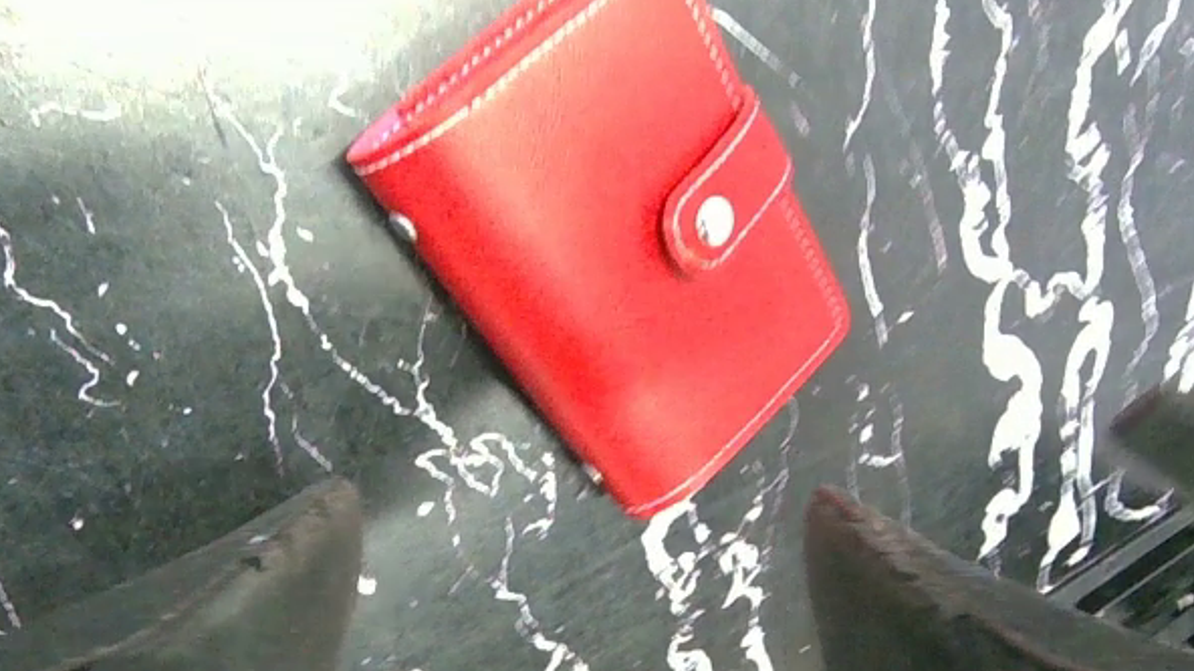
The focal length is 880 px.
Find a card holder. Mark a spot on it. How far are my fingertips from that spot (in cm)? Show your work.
Where the fingertips would meet: pixel (579, 503), depth ≈ 14.9 cm
Card holder: pixel (575, 168), depth ≈ 17.0 cm
Ahead = object depth − fingertip depth = 17.0 − 14.9 = 2.1 cm
Right of the fingertips ≈ -0.1 cm
Down from the fingertips ≈ -6.3 cm
Total distance = √(ahead² + right² + down²) = √(2.1² + (-0.1)² + (-6.3)²) = 6.6 cm
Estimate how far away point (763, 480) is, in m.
0.245
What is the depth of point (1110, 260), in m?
0.299
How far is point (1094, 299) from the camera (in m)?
0.300
